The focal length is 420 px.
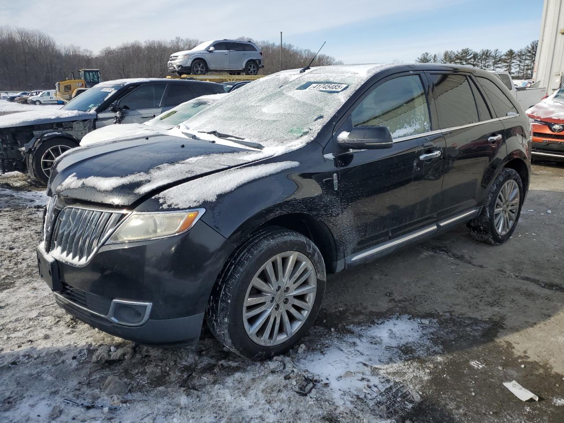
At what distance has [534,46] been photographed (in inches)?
2739

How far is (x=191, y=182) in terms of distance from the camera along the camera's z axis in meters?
2.23

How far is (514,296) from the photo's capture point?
3.47 meters

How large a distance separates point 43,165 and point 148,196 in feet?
19.0

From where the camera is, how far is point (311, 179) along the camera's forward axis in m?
2.59

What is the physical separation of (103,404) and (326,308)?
1.68 metres

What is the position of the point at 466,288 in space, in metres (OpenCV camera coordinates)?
(1.60, 0.67, 3.61)

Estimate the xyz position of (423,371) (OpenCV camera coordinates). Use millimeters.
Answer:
(848, 957, 2488)

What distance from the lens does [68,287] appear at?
2301mm

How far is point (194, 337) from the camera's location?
2219 mm

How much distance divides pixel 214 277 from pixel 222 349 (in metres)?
0.72

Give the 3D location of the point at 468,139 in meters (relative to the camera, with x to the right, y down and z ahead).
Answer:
(1.65, -0.63, 3.68)

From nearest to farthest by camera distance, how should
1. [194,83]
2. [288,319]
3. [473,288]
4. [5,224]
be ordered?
[288,319], [473,288], [5,224], [194,83]

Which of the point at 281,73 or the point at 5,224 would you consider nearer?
the point at 281,73

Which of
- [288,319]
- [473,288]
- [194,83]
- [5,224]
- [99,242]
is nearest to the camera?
[99,242]

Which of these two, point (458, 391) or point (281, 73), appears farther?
point (281, 73)

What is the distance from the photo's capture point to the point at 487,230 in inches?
170

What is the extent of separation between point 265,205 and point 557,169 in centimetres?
860

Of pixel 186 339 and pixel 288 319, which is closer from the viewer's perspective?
pixel 186 339

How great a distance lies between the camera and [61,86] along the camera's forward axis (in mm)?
37250

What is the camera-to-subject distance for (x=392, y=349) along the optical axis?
8.84 ft

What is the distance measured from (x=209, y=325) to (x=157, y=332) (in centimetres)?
32

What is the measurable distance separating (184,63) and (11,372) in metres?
16.5
